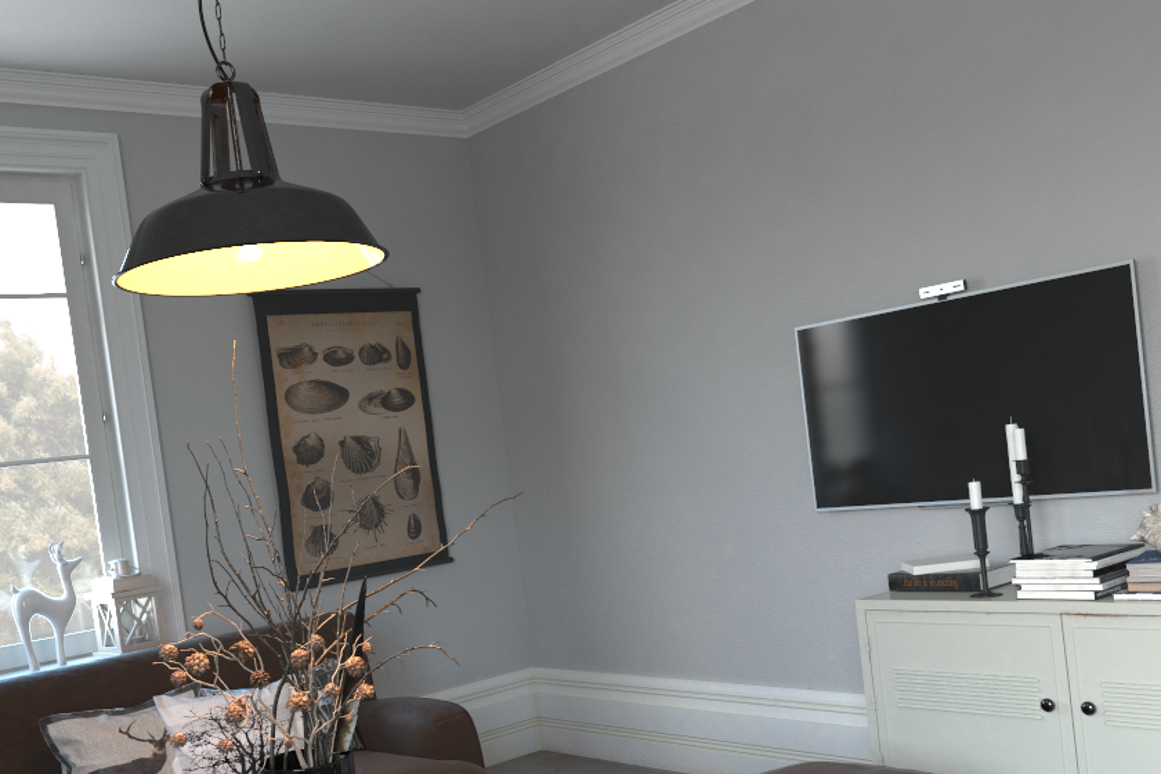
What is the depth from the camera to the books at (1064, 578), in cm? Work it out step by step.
Edges: (1013, 583), (1127, 572)
Physical span parallel to the image plane: about 28.8 cm
Apparent span = sqrt((1127 - 1013)^2 + (583 - 572)^2) = 115 px
Focal length: about 1230 px
Depth = focal length * physical span / apparent span = 1230 * 28.8 / 115 = 308.0 cm
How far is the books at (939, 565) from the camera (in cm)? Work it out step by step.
Edges: (900, 568), (979, 561)
Physical span parallel to the image plane: about 22.2 cm
Apparent span = sqrt((979 - 900)^2 + (568 - 561)^2) = 79 px
Depth = focal length * physical span / apparent span = 1230 * 22.2 / 79 = 345.6 cm
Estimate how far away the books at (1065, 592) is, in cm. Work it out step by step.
Edges: (1017, 593), (1124, 586)
Physical span parallel to the image plane: about 26.9 cm
Apparent span = sqrt((1124 - 1017)^2 + (593 - 586)^2) = 107 px
Depth = focal length * physical span / apparent span = 1230 * 26.9 / 107 = 309.2 cm
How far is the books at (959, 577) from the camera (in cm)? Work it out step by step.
Edges: (888, 585), (1014, 574)
Physical span parallel to the image plane: about 35.6 cm
Apparent span = sqrt((1014 - 888)^2 + (585 - 574)^2) = 126 px
Depth = focal length * physical span / apparent span = 1230 * 35.6 / 126 = 347.5 cm
